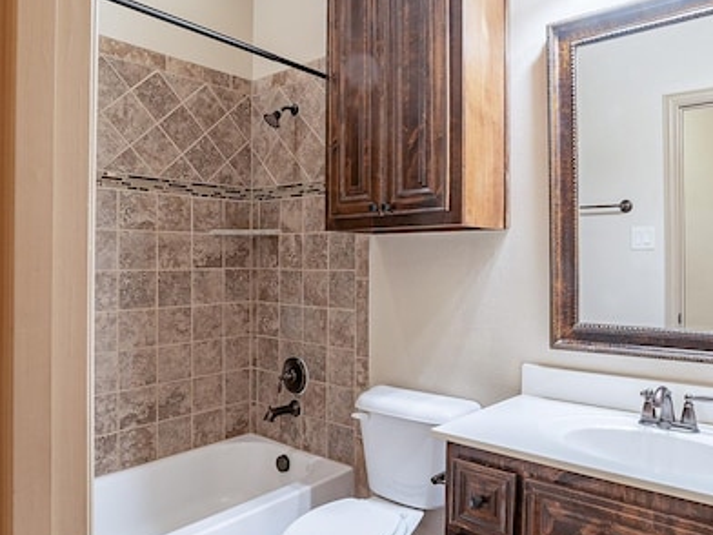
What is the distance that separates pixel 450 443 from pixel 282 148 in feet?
6.04

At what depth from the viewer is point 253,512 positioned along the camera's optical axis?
7.20 ft

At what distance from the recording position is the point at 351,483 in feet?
8.21

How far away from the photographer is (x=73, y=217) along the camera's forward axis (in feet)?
2.04

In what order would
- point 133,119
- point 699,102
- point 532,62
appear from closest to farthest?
point 699,102
point 532,62
point 133,119

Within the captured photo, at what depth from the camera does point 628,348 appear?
5.38 ft

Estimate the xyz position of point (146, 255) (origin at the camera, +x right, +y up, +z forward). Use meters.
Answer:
(-0.92, 0.06, 2.67)

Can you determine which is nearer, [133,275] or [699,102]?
[699,102]

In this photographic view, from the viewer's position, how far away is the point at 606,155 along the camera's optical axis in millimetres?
1688

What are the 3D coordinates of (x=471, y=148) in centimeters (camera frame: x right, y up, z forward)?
(36, 37, 173)

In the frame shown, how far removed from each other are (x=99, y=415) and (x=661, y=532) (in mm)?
2209

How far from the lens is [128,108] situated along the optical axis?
2.59m

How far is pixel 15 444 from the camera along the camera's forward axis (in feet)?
1.90

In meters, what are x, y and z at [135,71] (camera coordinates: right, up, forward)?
(-0.95, 0.86, 2.60)

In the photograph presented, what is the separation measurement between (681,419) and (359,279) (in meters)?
1.37

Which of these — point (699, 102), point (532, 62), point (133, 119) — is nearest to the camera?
point (699, 102)

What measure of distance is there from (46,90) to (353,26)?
5.07 ft

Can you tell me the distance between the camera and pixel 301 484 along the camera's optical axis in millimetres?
2419

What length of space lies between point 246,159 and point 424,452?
179cm

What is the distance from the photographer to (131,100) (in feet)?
8.51

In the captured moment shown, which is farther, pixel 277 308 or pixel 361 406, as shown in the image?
pixel 277 308

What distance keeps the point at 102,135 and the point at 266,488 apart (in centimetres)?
177

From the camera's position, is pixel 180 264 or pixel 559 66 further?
pixel 180 264
